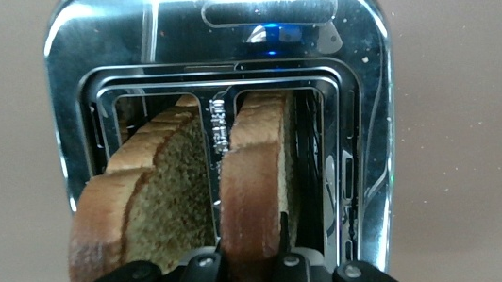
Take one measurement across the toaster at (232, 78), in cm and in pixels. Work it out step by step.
Real size ≈ 14.5 cm
Edge pixels: (47, 36), (392, 115)
Apparent size = √((392 - 47)² + (115 - 36)²) = 354 px
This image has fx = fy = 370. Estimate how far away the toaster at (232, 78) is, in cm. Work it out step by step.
Distance = focal length × real size / apparent size = 370 × 14.5 / 354 = 15.2 cm
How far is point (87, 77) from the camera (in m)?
0.149
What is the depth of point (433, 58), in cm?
33.3
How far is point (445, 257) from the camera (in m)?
0.394
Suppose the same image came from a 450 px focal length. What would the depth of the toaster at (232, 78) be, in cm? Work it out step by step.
Distance = focal length × real size / apparent size = 450 × 14.5 / 354 = 18.4 cm
